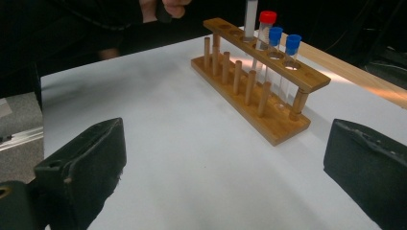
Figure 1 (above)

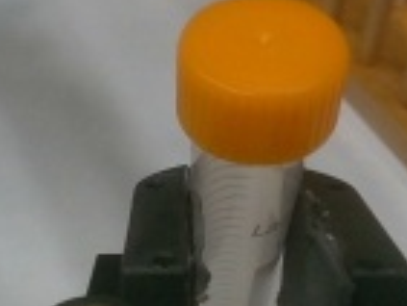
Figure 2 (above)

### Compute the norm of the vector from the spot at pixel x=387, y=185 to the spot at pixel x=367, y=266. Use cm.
about 19.2 centimetres

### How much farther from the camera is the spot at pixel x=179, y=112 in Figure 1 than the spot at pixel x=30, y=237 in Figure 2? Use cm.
9.2 centimetres

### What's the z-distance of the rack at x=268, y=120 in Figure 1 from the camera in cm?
about 29.4 centimetres

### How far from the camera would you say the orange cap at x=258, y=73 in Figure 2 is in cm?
about 6.0 centimetres

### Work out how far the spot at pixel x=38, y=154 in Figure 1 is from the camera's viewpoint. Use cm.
about 103.8 centimetres

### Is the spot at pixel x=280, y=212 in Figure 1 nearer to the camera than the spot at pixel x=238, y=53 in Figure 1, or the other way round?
the spot at pixel x=280, y=212 in Figure 1

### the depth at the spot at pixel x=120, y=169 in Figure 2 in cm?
about 26.1 centimetres

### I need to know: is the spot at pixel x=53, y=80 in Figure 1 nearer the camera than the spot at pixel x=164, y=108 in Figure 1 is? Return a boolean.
false

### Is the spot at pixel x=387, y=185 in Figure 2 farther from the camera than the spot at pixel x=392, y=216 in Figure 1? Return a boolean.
true

